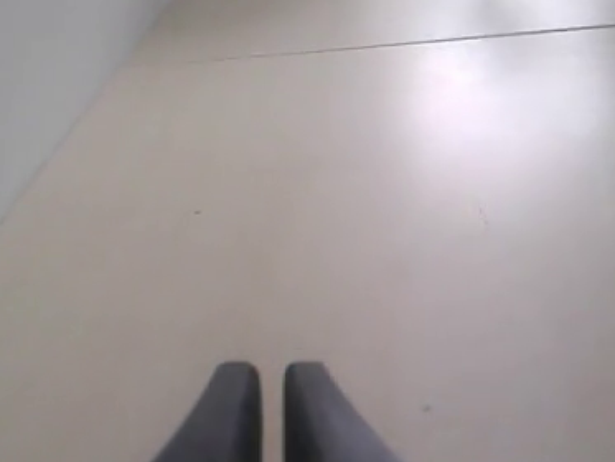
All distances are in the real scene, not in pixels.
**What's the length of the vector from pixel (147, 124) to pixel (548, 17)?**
41.7 centimetres

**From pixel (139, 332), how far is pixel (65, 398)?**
6.4 centimetres

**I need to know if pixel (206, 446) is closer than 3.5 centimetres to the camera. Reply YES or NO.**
NO

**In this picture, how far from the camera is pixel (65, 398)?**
48.0 centimetres

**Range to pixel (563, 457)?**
40.1 centimetres

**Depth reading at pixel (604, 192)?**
57.9 centimetres

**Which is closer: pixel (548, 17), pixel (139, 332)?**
pixel (139, 332)

